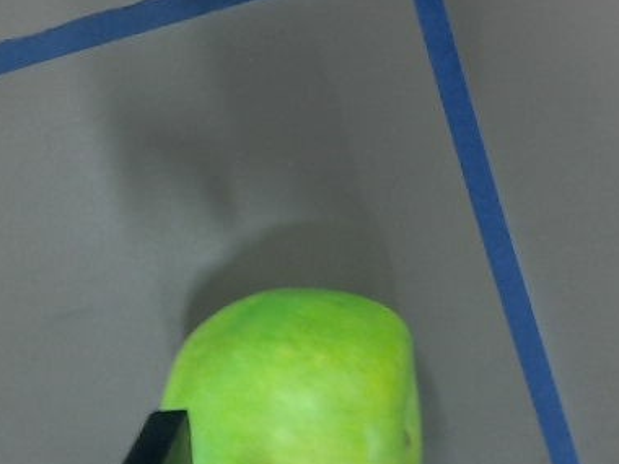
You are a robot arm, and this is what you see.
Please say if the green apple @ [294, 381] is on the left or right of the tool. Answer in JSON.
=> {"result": "left"}
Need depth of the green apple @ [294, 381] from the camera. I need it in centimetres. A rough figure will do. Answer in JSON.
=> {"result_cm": 19}
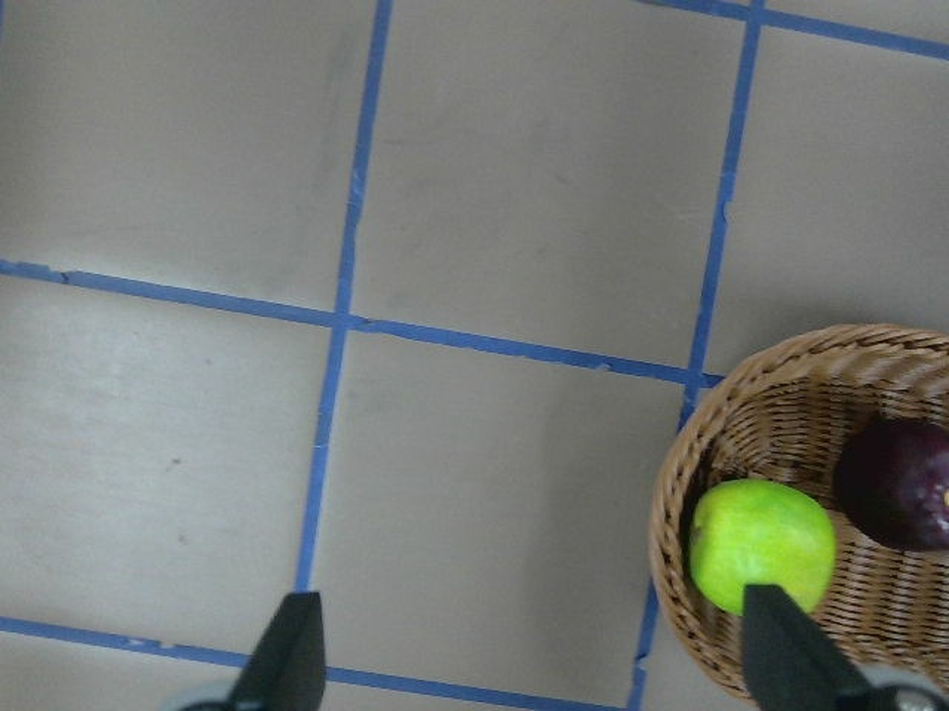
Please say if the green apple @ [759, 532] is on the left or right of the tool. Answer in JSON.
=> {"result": "right"}
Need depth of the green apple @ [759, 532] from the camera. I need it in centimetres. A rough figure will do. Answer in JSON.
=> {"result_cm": 39}
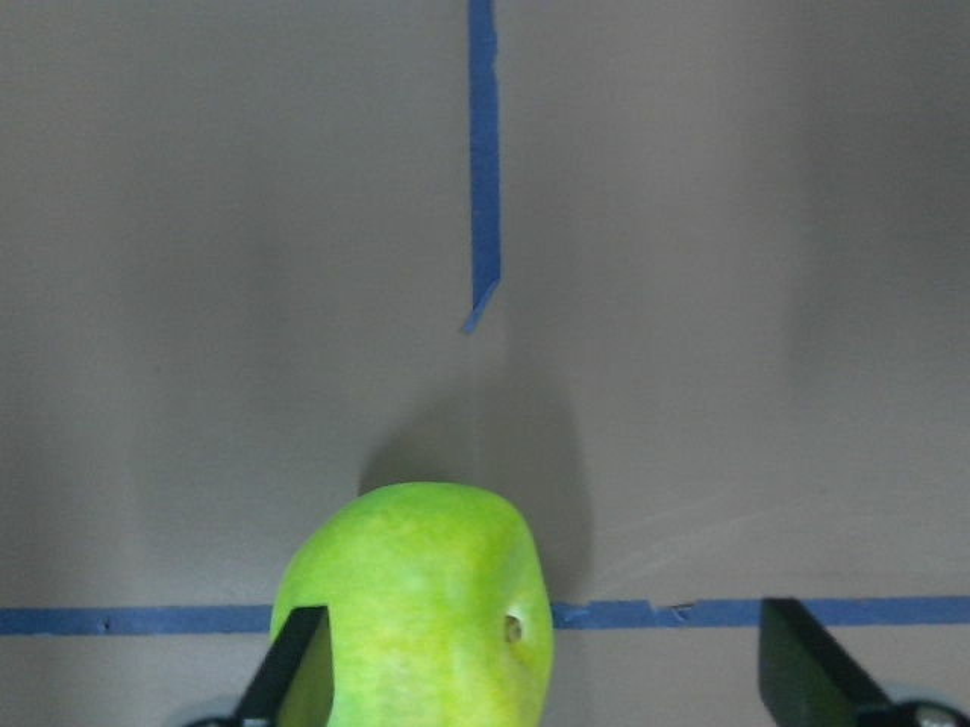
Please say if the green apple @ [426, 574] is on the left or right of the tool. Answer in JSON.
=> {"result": "left"}
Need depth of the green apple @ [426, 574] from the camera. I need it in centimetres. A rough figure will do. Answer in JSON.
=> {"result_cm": 18}
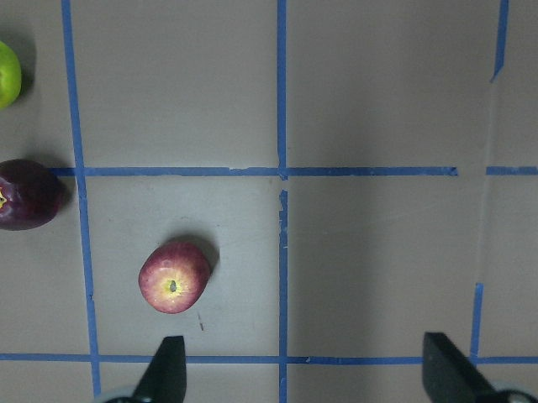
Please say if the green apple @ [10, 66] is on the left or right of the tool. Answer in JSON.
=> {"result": "left"}
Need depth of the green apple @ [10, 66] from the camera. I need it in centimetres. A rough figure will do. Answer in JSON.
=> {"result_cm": 40}
